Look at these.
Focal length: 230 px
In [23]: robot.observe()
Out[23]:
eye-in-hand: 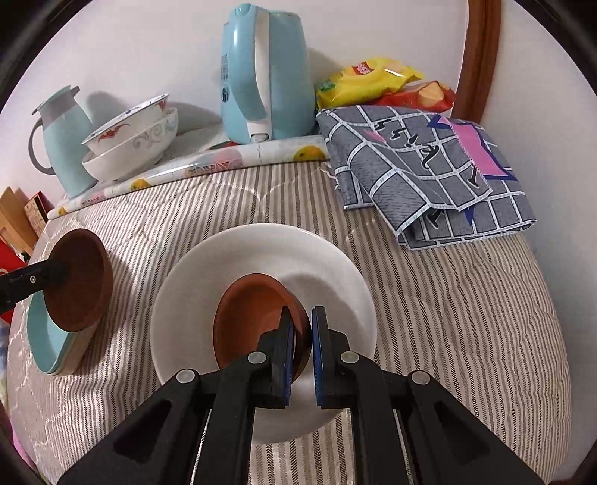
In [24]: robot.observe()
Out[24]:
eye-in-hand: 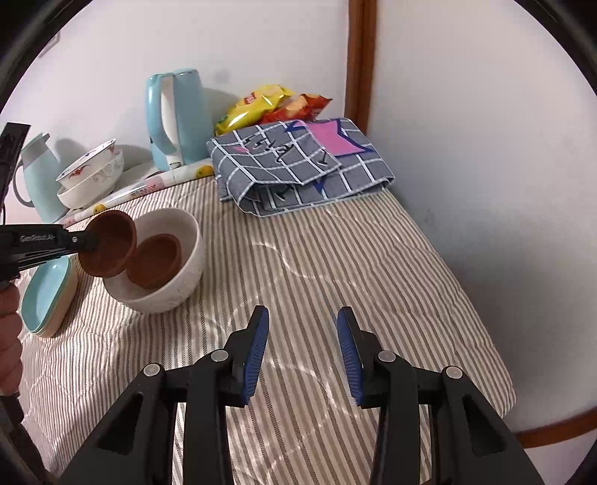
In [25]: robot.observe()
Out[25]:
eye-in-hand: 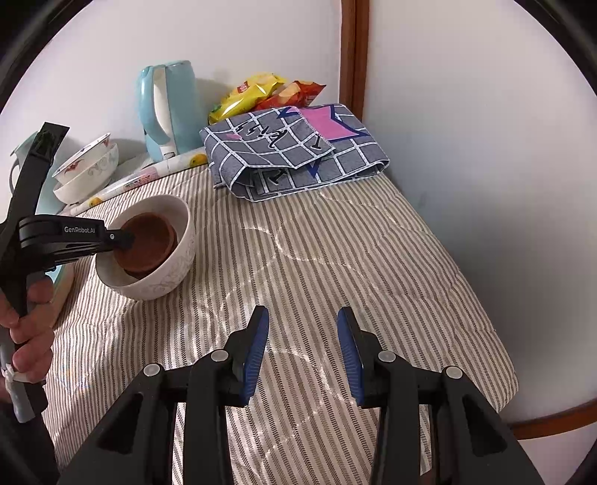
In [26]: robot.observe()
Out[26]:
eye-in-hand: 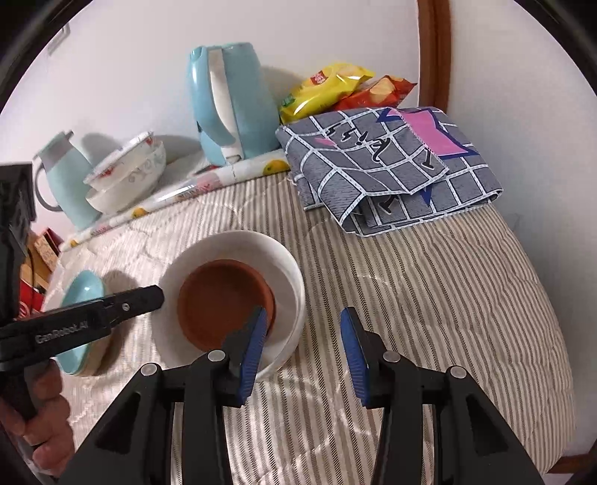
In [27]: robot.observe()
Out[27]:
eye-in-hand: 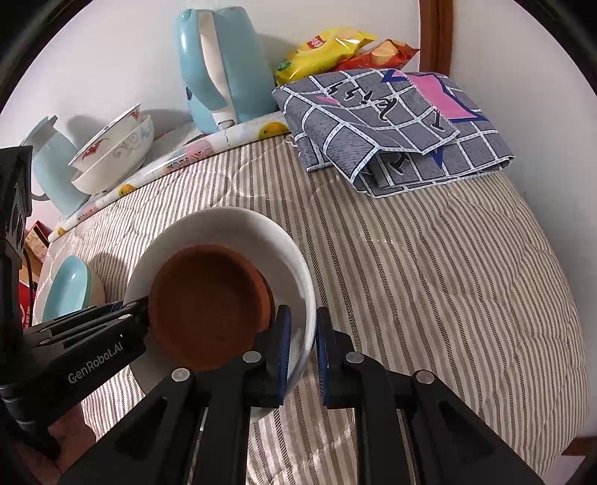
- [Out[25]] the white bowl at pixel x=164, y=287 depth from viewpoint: 0.18 m
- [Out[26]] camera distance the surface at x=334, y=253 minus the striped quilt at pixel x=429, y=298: 0.04 m
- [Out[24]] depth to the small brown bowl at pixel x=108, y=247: 0.17 m
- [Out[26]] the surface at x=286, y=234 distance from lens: 0.25 m
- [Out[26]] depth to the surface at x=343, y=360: 0.17 m
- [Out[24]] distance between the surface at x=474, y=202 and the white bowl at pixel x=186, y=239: 0.42 m
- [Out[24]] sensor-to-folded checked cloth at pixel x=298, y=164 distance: 0.34 m
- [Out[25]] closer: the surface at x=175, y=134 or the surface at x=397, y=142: the surface at x=175, y=134
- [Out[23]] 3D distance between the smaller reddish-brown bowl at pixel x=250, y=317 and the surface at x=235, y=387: 0.07 m
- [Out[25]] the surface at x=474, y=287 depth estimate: 0.33 m
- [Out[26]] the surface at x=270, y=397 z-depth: 0.16 m
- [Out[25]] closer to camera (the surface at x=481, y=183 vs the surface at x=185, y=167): the surface at x=481, y=183
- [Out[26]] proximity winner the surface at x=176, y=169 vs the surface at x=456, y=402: the surface at x=456, y=402
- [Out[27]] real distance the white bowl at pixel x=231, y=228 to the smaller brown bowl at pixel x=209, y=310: 0.05 m
